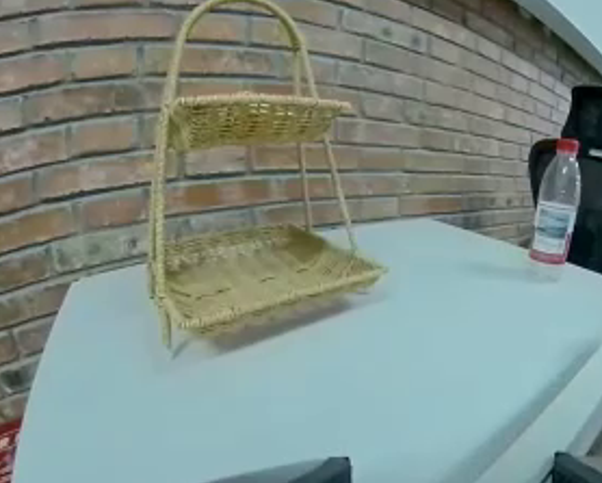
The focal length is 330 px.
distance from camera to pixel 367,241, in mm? 662 mm or so.
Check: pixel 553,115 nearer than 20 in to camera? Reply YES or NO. NO.
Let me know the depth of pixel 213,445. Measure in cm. Maybe 21.7 cm.
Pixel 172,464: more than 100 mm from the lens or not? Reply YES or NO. YES.
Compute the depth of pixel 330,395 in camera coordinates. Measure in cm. 25.1 cm, roughly.
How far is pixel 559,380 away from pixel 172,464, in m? About 0.320 m apart.
